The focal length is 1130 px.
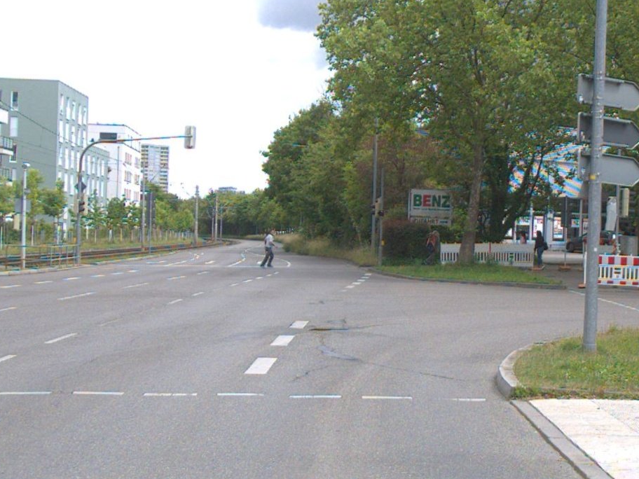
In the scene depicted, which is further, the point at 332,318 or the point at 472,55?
the point at 472,55

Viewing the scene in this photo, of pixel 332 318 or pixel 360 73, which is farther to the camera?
pixel 360 73

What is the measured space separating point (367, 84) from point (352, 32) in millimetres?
1964

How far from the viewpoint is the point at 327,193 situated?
7278 cm

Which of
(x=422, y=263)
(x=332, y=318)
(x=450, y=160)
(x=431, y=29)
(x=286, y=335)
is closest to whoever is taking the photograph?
(x=286, y=335)

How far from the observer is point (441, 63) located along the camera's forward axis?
4753cm

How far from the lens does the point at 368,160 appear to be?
199ft

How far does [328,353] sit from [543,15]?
36.9 m

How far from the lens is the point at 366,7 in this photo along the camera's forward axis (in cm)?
4448

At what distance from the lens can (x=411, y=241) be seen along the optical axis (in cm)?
5333

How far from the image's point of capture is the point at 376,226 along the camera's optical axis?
5904 cm

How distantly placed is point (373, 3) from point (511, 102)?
744 centimetres

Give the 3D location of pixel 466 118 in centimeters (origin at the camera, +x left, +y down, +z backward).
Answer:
(-588, -461, -4501)

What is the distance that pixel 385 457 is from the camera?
26.4 ft

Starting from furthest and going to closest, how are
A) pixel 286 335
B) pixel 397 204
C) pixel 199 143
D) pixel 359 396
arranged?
pixel 397 204, pixel 199 143, pixel 286 335, pixel 359 396

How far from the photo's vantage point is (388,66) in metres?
42.4

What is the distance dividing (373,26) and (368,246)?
17.5m

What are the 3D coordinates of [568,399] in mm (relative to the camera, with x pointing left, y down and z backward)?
(-2385, 1460, -10705)

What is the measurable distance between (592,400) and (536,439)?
2.11 m

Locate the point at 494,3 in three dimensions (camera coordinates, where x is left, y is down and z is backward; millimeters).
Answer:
(-7029, -9031, -45142)

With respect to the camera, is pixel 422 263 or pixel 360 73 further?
pixel 422 263

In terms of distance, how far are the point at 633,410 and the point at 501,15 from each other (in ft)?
127

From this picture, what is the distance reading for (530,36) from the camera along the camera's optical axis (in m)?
45.0
